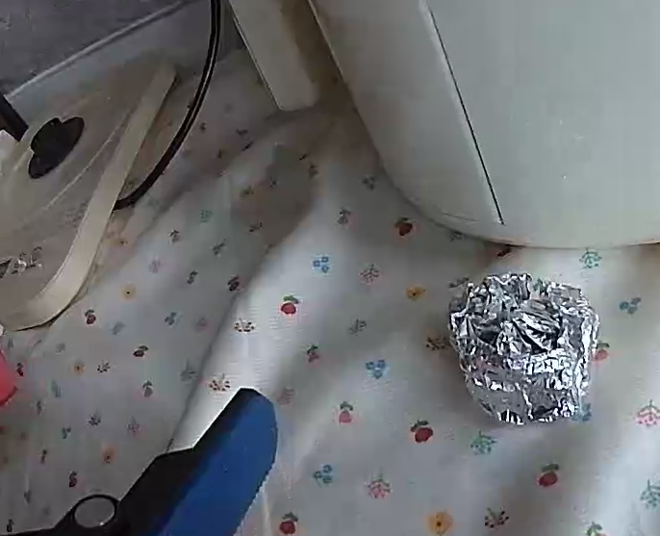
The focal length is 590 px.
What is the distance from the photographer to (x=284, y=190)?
0.281 metres

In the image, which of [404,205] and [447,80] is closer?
[447,80]

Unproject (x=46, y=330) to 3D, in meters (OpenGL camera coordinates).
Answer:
(-0.159, -0.036, -0.299)

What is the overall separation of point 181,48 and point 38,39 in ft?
0.487

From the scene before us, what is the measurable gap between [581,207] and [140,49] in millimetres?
374

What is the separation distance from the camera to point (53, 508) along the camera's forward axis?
0.240m

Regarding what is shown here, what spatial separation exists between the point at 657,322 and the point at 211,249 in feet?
0.663

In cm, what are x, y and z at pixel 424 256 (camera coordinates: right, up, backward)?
(3.6, 0.4, -22.3)

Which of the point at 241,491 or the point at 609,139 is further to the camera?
the point at 609,139

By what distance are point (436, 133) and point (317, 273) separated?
0.091 m

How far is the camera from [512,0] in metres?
0.119

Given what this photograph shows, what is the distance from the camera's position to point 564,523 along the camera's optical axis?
0.471 feet

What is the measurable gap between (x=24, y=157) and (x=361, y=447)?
37.3 cm

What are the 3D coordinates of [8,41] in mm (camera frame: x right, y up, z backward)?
(-298, 182, -440)

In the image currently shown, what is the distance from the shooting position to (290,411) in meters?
0.211

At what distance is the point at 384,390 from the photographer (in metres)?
0.197

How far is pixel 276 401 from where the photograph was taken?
0.711 ft

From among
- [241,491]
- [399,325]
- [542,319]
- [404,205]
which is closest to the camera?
[241,491]

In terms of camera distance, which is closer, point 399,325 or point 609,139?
point 609,139

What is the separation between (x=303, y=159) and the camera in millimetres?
284

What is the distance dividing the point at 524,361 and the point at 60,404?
0.232m

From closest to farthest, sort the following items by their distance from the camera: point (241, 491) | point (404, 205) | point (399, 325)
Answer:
point (241, 491), point (399, 325), point (404, 205)

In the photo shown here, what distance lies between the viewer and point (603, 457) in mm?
148
